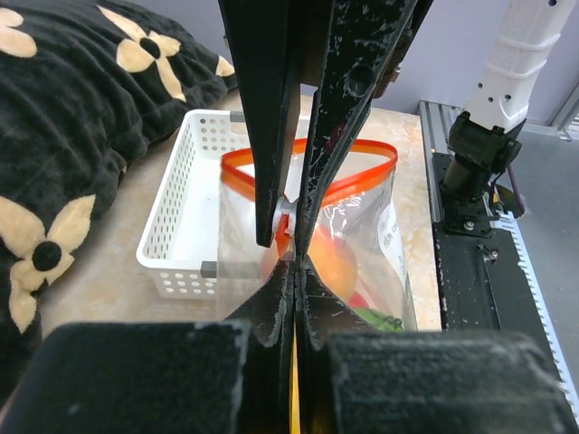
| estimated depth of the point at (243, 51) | 10.2 cm. |
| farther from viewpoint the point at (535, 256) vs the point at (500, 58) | The point at (535, 256). |
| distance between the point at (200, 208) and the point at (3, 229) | 23.5 cm. |
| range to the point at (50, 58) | 39.2 cm. |
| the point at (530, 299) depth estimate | 43.7 cm. |
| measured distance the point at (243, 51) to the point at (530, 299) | 48.1 cm. |
